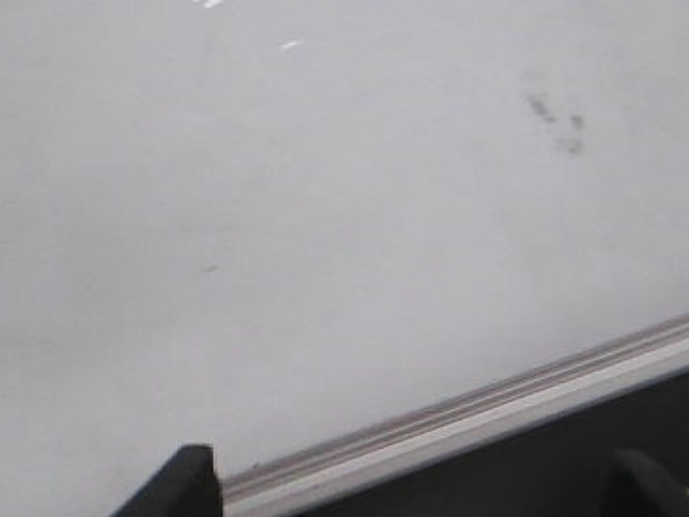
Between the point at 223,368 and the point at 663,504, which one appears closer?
the point at 663,504

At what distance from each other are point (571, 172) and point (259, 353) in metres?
0.109

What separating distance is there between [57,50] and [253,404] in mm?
115

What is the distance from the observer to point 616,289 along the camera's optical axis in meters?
0.299

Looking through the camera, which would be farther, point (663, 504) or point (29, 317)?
point (29, 317)

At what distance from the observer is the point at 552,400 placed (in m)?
0.301

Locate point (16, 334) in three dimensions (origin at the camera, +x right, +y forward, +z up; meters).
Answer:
(-0.087, 0.258, -0.020)

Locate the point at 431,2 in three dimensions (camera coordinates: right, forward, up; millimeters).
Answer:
(24, 254, 70)

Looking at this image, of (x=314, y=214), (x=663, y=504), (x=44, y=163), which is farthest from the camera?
(x=314, y=214)

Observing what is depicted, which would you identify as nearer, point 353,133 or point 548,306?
point 353,133

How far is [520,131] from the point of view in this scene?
0.895 feet

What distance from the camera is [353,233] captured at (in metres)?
0.271

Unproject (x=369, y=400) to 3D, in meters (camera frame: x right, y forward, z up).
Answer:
(0.008, 0.293, -0.045)

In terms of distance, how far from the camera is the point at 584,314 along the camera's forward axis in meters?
0.300

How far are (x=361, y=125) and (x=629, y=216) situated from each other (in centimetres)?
9.4

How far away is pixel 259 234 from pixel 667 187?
13.0 cm

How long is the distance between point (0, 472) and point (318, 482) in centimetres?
9.1

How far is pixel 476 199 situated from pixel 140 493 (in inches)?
7.57

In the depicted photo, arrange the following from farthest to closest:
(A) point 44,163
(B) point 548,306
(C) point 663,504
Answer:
(B) point 548,306 → (A) point 44,163 → (C) point 663,504

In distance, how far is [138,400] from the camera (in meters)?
0.274

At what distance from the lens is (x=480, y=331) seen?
0.962ft

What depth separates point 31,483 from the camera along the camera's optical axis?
275 millimetres

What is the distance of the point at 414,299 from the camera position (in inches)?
11.17
